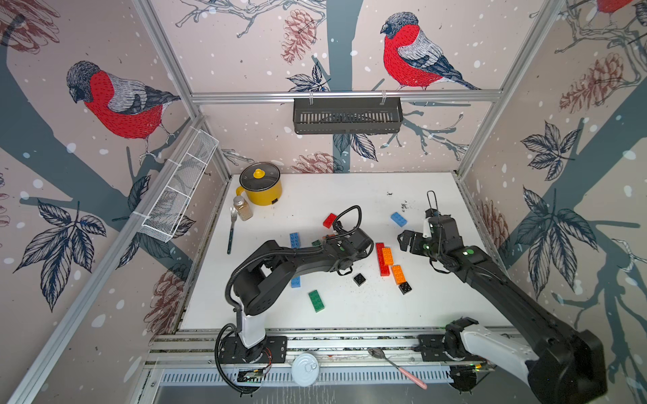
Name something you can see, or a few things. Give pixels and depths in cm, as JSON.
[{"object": "dark green lego brick", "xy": [318, 304], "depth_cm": 82.2}, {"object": "small glass jar", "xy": [244, 210], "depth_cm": 101.6}, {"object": "black small lego brick", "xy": [359, 278], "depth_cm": 87.0}, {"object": "black lego brick attached", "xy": [405, 287], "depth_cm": 85.1}, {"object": "yellow pot with lid", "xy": [260, 187], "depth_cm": 101.7}, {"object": "teal handled spoon", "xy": [233, 212], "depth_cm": 107.5}]
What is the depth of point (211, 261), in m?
0.948
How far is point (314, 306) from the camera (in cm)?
81.8
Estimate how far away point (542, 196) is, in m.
0.754
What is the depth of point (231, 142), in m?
1.144
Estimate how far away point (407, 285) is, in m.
0.860
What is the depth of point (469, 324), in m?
0.663
